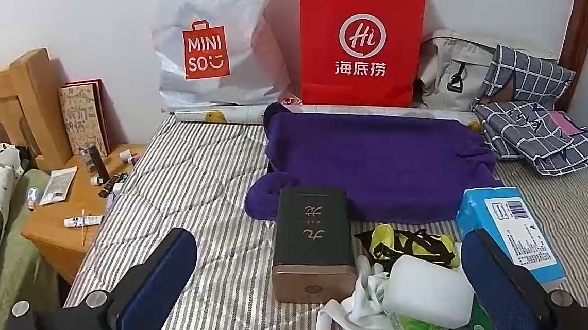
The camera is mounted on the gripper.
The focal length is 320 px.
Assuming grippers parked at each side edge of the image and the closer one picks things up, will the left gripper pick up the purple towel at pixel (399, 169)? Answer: No.
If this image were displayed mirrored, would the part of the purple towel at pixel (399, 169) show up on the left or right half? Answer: Left.
